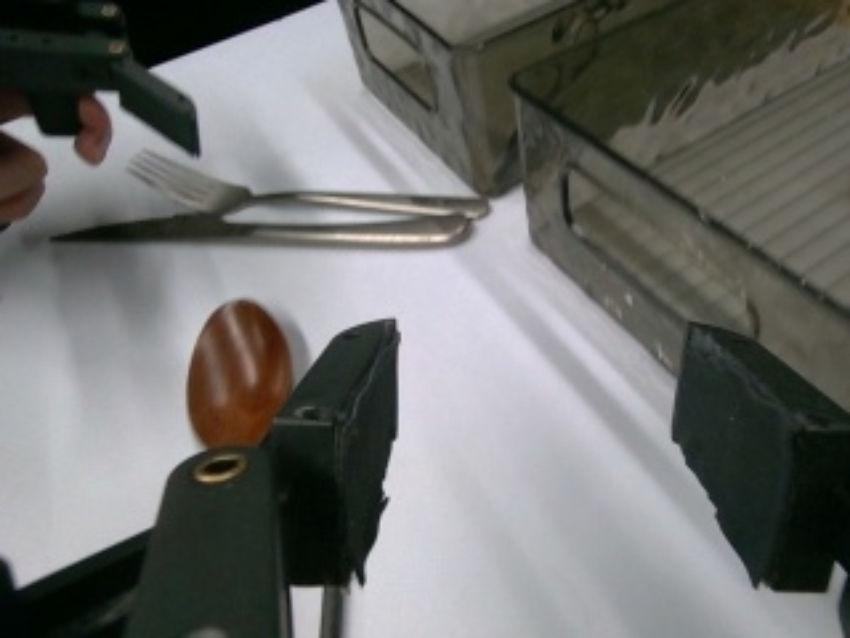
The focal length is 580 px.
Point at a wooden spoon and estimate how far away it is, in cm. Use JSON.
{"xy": [240, 370], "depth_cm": 21.1}
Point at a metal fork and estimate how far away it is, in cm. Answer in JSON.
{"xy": [205, 192], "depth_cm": 31.2}
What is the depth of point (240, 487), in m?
0.063
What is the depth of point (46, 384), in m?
0.250
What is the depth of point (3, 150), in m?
0.254
